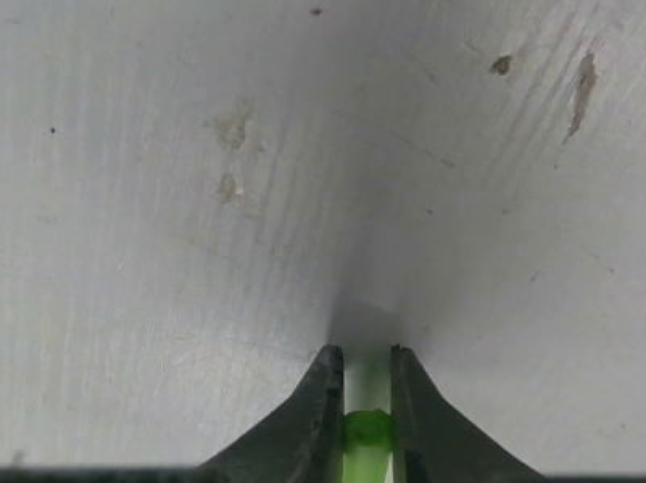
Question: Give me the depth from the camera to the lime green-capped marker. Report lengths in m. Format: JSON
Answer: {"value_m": 0.139}

